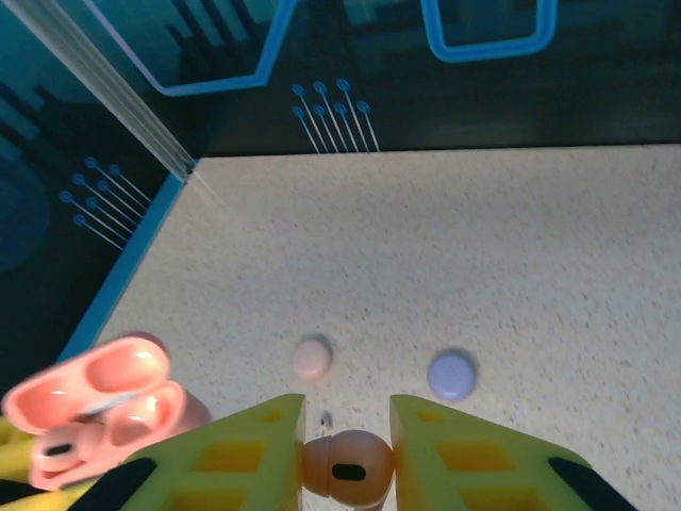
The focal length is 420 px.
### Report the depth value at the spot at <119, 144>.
75 centimeters

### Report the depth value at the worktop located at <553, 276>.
46 centimeters

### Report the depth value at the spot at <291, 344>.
53 centimeters

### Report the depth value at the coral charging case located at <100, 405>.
15 centimeters

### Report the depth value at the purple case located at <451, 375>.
43 centimeters

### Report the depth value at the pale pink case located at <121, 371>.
15 centimeters

